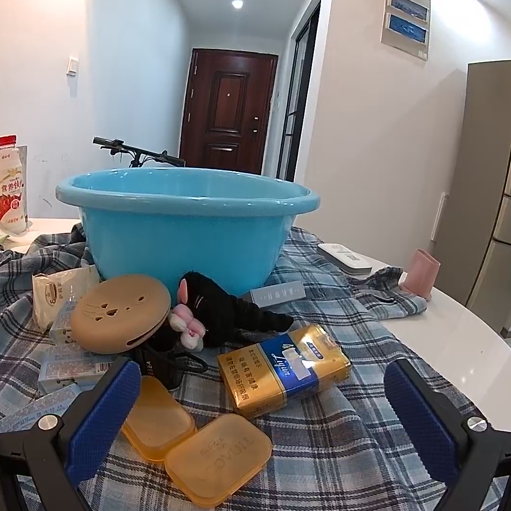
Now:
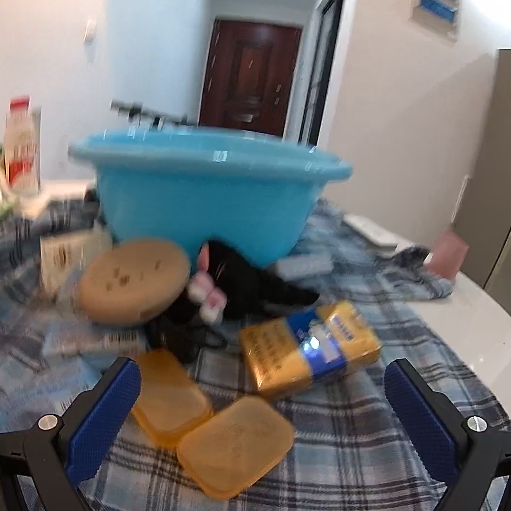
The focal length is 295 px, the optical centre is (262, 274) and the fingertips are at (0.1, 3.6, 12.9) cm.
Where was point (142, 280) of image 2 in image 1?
[128, 312]
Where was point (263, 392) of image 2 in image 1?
[241, 410]
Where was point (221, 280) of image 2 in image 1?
[200, 311]
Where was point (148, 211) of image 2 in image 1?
[131, 249]
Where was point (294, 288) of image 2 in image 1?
[268, 316]
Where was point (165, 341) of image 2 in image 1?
[150, 368]
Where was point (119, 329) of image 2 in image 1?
[108, 358]
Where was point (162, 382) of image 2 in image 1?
[149, 404]
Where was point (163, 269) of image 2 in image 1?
[146, 302]
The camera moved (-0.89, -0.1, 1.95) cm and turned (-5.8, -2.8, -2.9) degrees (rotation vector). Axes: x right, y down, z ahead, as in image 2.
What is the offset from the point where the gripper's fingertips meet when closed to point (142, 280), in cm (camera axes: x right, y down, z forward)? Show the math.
Match in image 1: (128, 312)
Lens distortion: too large to triangulate
Estimated depth: about 17.4 cm
Right of the camera: about -7.5 cm
Down from the camera: about 0.4 cm
From the fingertips = (right, down, depth) - fingertips = (-7.5, 0.4, 17.4) - (0.1, 3.6, 12.9) = (-7.6, -3.2, 4.5) cm
Between the fingers? no
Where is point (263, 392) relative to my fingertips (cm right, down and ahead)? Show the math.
Match in image 1: (241, 410)
Lens distortion: too large to triangulate
Estimated depth: about 16.7 cm
Right of the camera: about 0.1 cm
Down from the camera: about 7.0 cm
From the fingertips = (right, down, depth) - fingertips = (0.1, 7.0, 16.7) - (0.1, 3.6, 12.9) = (0.0, 3.4, 3.8) cm
Between the fingers? no
